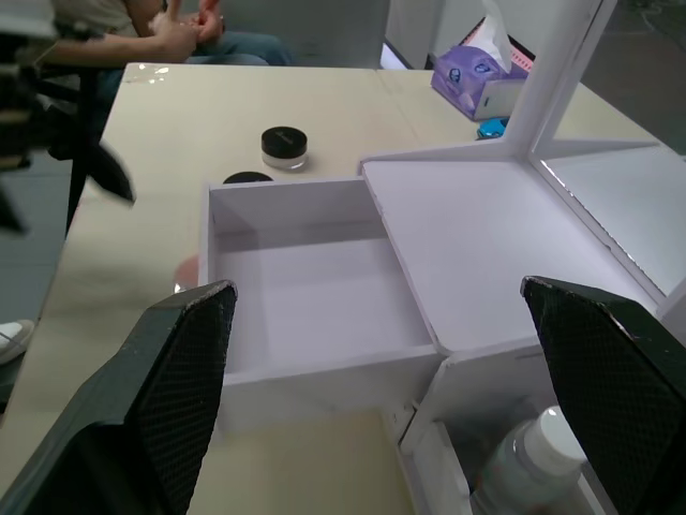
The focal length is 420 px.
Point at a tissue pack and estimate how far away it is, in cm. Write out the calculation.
Position in the image: (467, 77)
Edges: (463, 112), (488, 54)
Size in pixels = √((488 − 463)² + (112 − 54)²) = 63 px
True size ≈ 8.8 cm
Depth = focal length × true size / size in pixels = 420 × 8.8 / 63 = 58.7 cm
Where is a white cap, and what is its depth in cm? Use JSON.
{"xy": [553, 450], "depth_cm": 17.0}
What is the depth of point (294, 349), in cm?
22.7
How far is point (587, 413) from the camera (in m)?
0.08
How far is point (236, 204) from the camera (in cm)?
26.9
